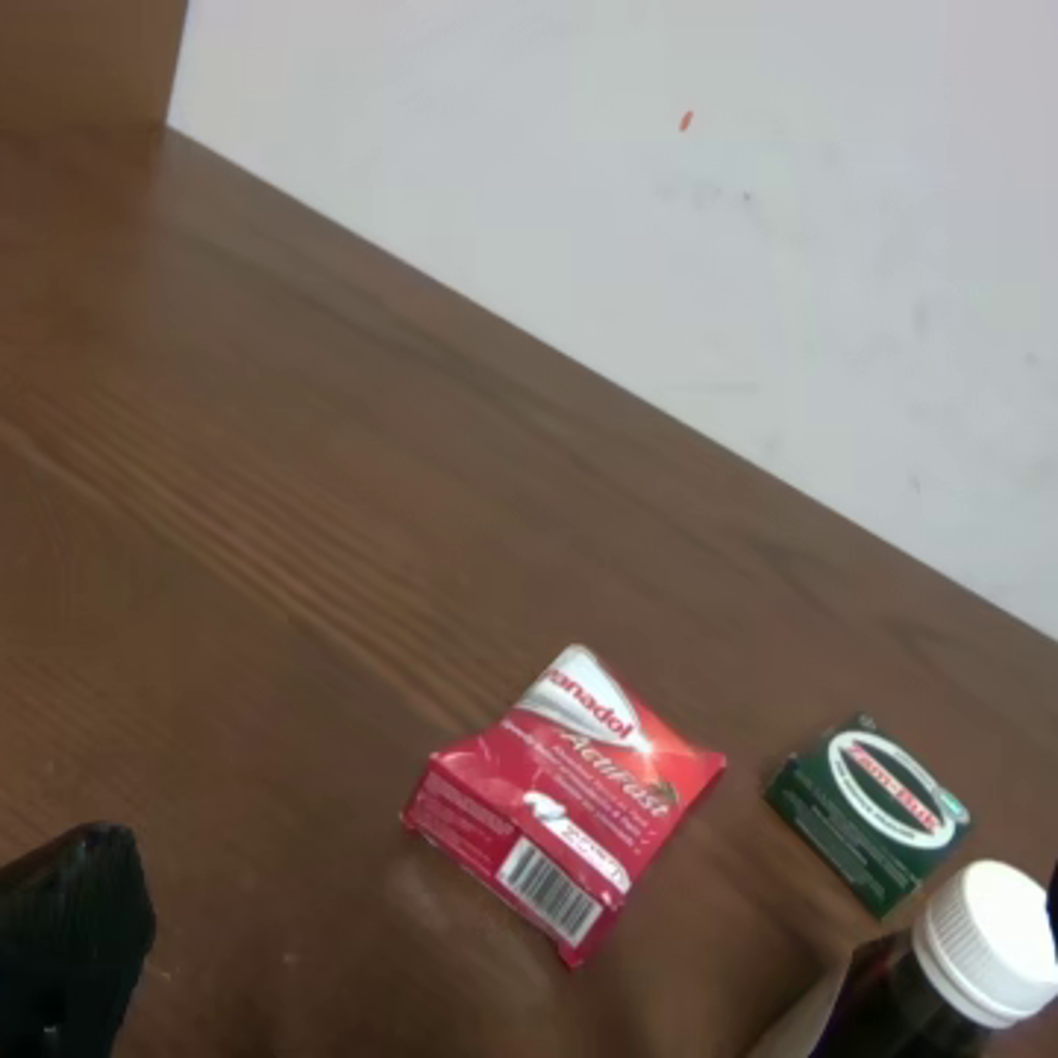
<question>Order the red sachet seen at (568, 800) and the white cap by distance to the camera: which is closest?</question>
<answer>Looks like the white cap.</answer>
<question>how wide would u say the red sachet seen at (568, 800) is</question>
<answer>I'd put it at 6 centimetres.</answer>
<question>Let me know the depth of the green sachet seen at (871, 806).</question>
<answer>Depth: 36 centimetres.</answer>
